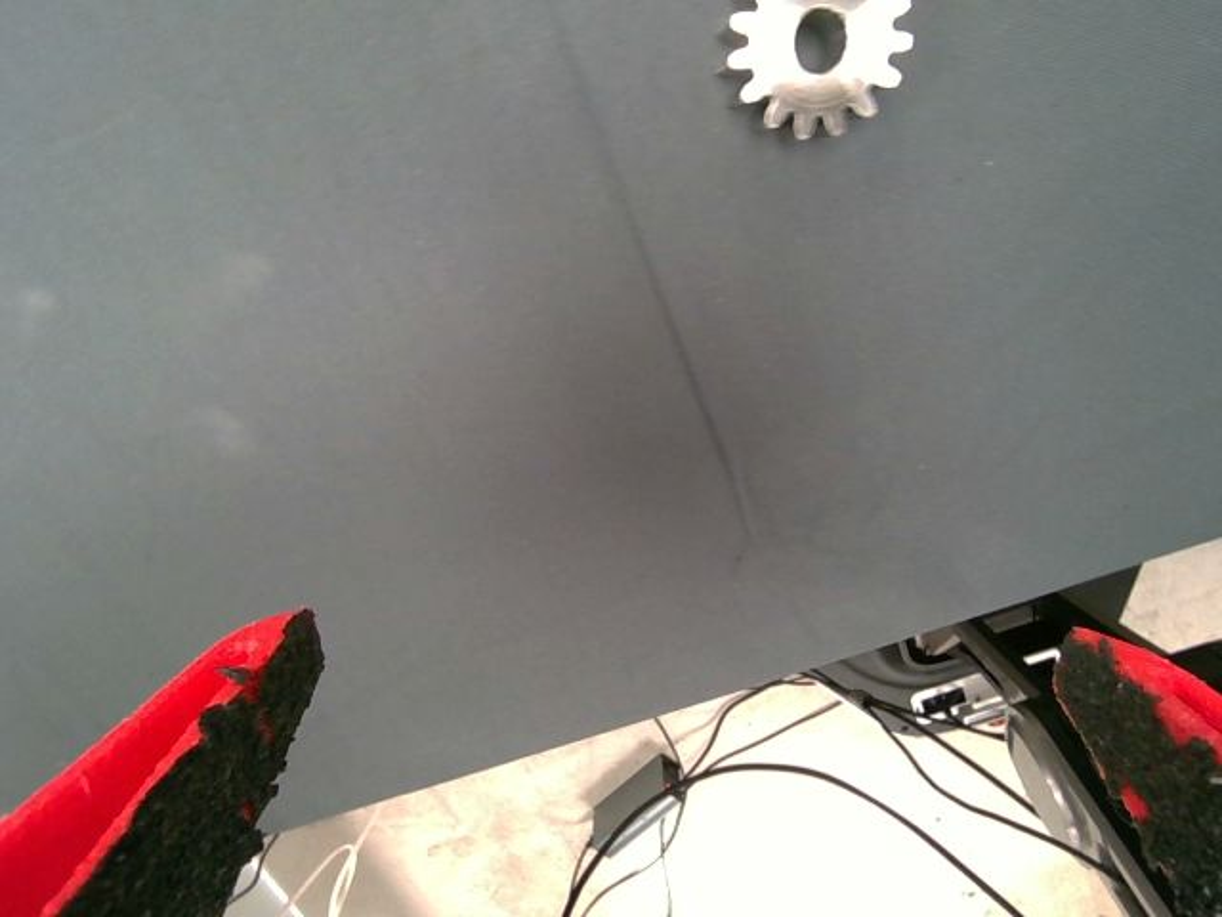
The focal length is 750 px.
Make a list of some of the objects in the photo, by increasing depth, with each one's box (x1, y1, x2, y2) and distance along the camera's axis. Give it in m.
- silver metal gear: [727, 0, 913, 139], 0.223 m
- black power adapter: [590, 755, 684, 856], 1.560 m

